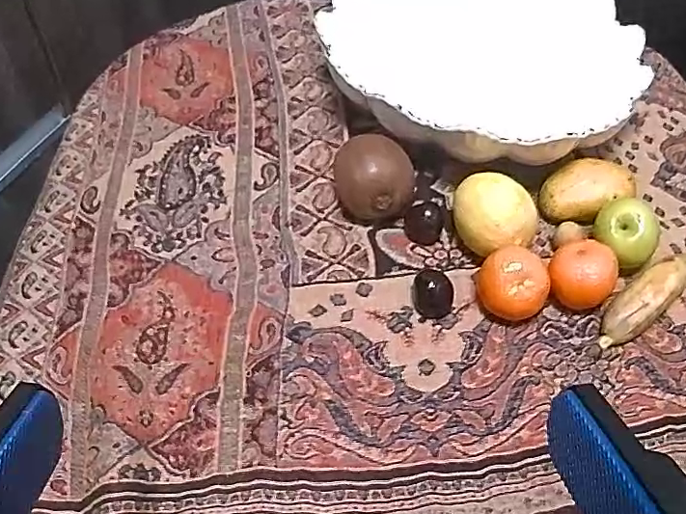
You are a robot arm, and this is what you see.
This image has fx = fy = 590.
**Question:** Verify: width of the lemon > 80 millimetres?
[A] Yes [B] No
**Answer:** B

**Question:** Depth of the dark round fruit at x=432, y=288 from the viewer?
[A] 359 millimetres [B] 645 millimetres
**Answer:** A

